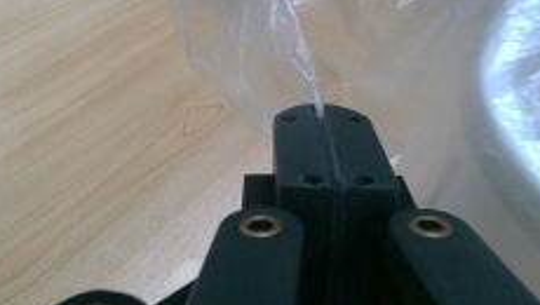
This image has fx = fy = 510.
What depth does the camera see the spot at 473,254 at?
about 7 cm

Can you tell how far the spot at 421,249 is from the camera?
about 7 cm

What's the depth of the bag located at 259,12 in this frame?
about 18 cm

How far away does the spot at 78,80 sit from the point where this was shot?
about 28 cm

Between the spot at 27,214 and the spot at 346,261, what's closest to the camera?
the spot at 346,261

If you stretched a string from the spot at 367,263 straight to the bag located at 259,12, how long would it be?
about 11 cm

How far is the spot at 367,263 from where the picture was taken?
about 9 cm

